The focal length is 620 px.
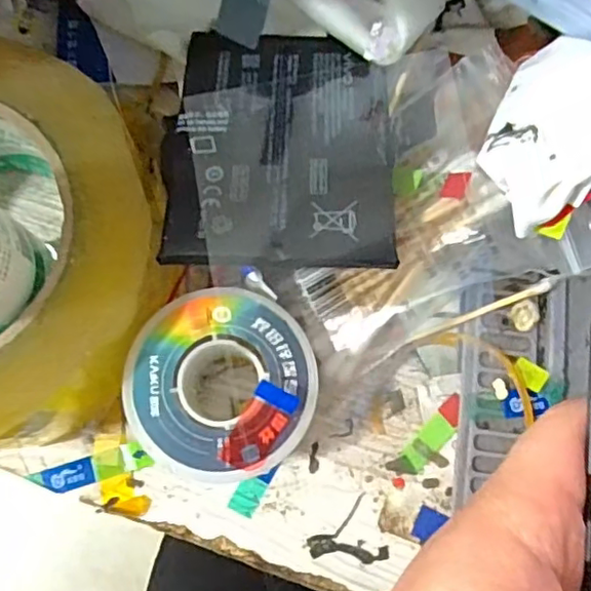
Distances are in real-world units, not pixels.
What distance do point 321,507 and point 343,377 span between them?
0.138 ft

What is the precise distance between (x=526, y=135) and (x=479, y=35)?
0.222 ft

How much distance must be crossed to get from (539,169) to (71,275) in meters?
0.128

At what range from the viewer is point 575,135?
165mm

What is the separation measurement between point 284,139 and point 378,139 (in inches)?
1.11

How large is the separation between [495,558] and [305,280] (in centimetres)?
9.4

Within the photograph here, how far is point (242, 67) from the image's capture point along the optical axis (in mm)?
201

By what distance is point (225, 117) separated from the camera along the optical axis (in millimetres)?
190

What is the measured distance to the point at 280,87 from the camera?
0.197 m

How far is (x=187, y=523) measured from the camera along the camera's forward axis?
0.194 meters

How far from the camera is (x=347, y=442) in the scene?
20.2 centimetres

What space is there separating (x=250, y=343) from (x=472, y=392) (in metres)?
0.074

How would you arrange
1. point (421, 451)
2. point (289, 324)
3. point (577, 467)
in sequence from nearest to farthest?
point (577, 467) < point (289, 324) < point (421, 451)

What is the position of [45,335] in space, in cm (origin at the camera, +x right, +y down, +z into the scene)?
(-6.6, 1.0, 16.2)

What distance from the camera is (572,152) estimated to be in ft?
0.538

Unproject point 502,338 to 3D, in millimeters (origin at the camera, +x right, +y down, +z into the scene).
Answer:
(67, 14, 202)

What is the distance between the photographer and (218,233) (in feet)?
0.563

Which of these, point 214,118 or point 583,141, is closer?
point 583,141

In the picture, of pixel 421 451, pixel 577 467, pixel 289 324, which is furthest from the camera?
pixel 421 451

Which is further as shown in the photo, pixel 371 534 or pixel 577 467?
pixel 371 534

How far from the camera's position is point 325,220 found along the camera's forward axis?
17.4 cm

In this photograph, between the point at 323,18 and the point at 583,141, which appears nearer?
the point at 583,141

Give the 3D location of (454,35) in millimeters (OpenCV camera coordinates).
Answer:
(55, -90, 214)
